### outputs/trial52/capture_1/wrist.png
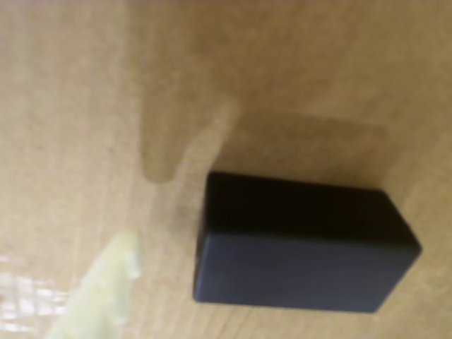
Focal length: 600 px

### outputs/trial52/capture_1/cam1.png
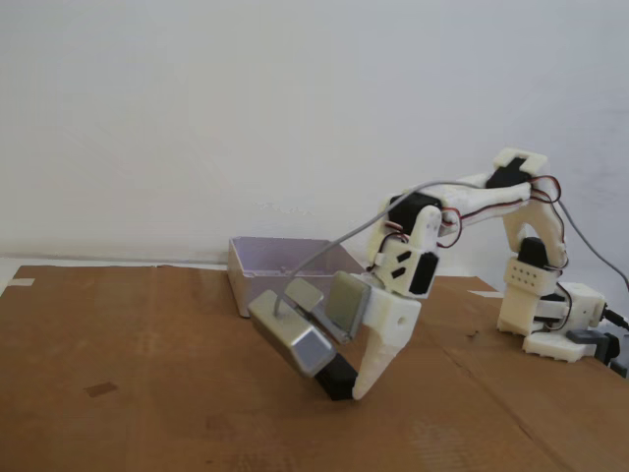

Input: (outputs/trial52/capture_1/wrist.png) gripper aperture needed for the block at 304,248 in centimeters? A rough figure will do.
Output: ~2 centimeters
